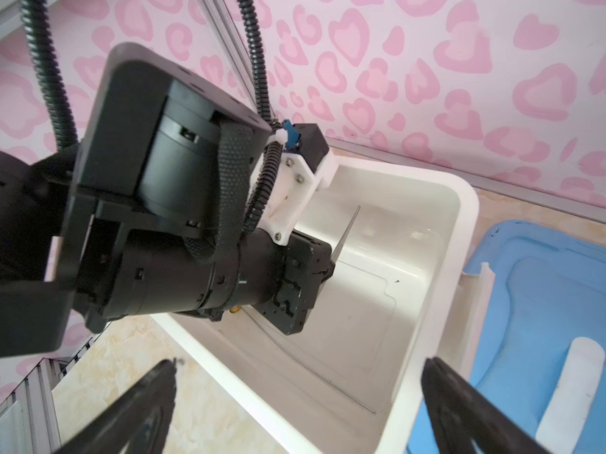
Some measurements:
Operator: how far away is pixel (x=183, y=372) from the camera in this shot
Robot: 0.409 metres
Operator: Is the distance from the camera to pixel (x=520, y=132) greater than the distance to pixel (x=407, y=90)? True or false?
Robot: false
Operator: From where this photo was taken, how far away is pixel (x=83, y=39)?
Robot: 0.409 metres
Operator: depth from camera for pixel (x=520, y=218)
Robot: 0.355 metres
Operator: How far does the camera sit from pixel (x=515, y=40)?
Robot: 0.282 metres
